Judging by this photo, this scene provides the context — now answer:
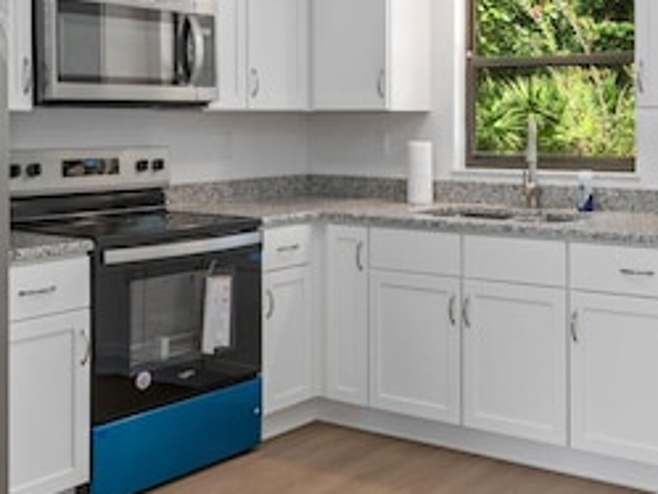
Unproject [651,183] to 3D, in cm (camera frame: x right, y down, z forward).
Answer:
(131, -25, 389)

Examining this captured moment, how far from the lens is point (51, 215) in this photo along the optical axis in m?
4.00

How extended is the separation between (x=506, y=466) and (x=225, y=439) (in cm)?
105

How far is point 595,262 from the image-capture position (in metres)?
3.42

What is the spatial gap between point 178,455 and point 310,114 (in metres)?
2.00

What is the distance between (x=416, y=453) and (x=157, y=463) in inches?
38.3

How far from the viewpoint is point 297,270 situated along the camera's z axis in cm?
418

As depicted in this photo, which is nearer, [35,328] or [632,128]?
[35,328]

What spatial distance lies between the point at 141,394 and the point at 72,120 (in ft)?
3.83

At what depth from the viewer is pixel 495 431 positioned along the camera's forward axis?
3.79 m

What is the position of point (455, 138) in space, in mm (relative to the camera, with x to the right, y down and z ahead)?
(593, -505, 4589)

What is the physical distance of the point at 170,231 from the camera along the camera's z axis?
363cm

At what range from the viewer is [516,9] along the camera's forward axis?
4.39 meters

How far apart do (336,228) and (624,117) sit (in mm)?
1308

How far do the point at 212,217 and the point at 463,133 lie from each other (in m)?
1.30

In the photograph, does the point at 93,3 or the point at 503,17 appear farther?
the point at 503,17

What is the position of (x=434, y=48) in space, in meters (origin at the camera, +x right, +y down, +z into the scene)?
(0.50, -0.94, 4.62)

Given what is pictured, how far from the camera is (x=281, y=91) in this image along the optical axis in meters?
4.56

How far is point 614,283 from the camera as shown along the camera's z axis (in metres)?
3.38

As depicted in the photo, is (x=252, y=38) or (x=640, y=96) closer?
(x=640, y=96)

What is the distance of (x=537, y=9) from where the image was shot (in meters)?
4.32
